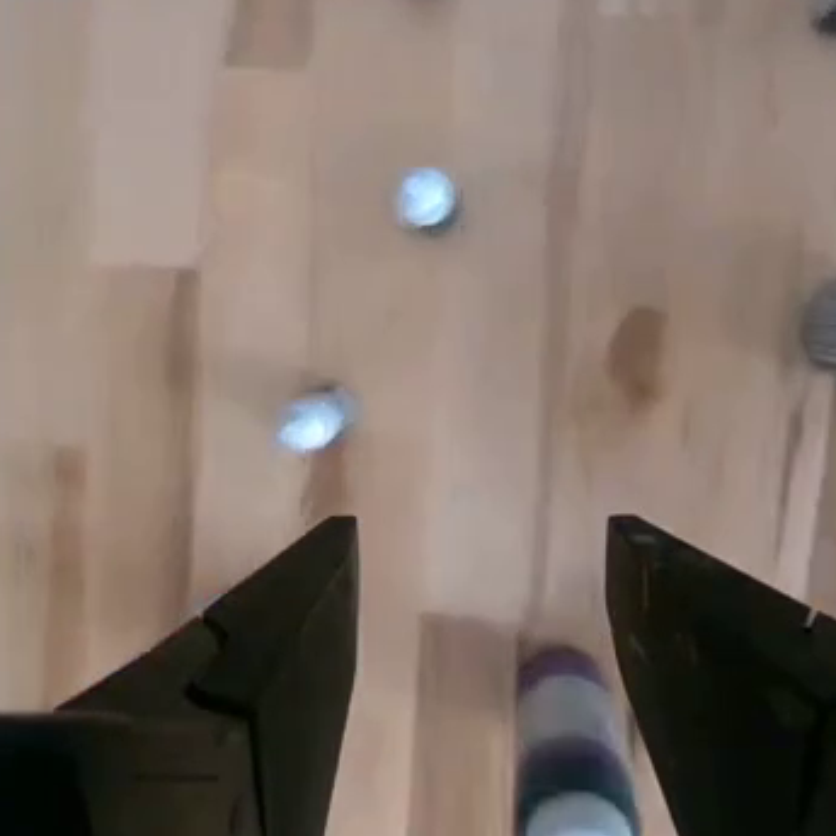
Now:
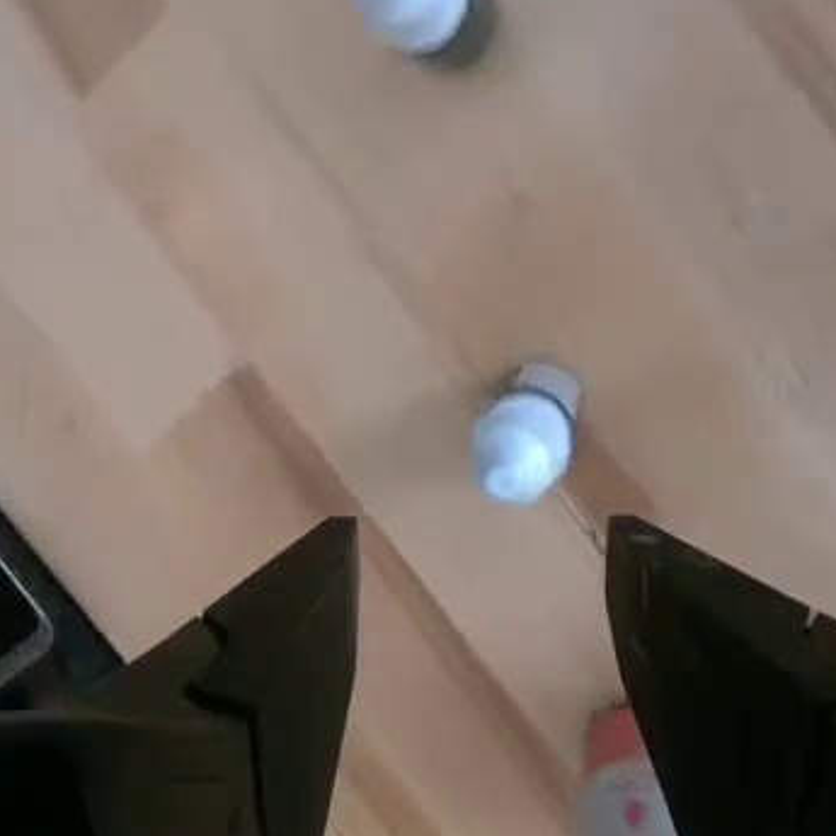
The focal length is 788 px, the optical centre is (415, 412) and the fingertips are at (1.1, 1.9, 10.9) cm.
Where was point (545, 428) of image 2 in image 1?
[329, 422]
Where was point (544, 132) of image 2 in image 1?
[430, 293]
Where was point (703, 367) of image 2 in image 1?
[416, 452]
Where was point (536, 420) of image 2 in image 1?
[328, 416]
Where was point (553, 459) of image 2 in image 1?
[324, 437]
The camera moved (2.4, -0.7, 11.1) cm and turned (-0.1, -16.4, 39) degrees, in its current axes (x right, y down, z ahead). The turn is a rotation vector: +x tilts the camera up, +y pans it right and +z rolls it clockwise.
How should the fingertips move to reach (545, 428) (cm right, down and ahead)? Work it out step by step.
In image 1: (329, 422)
Lens distortion: small
Corrected for the turn = (329, 422) rotated by (0.1, 16.4, -39) degrees = (565, 398)
Parallax in y = 398 - 428 = -30 px
Pixels from centre = 398 - 412 = -14 px
Depth = (focal length · move down - pixels from centre · move ahead) / parallax = (788 · (-0.7) - (-14) · 11.1) / (-30) = (-551.6 - (-155.4)) / (-30) = -396.2 / (-30) = 13.2 cm
Right of the camera = (x - centre x) · depth / focal length = (545 - 415) · 13.2 / 788 = 2.2 cm
Down from the camera = (y - centre y) · depth / focal length = (428 - 412) · 13.2 / 788 = 0.3 cm
Offset = (right, down, depth) - fingertips = (2.2, 0.3, 13.2) - (1.1, 1.9, 10.9) = (1.1, -1.6, 2.3) cm
Between the fingers? no
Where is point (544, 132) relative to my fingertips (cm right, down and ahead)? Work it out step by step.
In image 1: (430, 293)
Lens distortion: small
Corrected for the turn = (430, 293) rotated by (0.1, 16.4, -39) degrees = (562, 230)
Parallax in y = 230 - 132 = 98 px
Pixels from centre = 230 - 412 = -182 px
Depth = (focal length · move down - pixels from centre · move ahead) / parallax = (788 · (-0.7) - (-182) · 11.1) / 98 = (-551.6 - (-2020.2)) / 98 = 1468.6 / 98 = 15.0 cm
Right of the camera = (x - centre x) · depth / focal length = (544 - 415) · 15.0 / 788 = 2.5 cm
Down from the camera = (y - centre y) · depth / focal length = (132 - 412) · 15.0 / 788 = -5.3 cm
Offset = (right, down, depth) - fingertips = (2.5, -5.3, 15.0) - (1.1, 1.9, 10.9) = (1.4, -7.2, 4.1) cm
Between the fingers? no
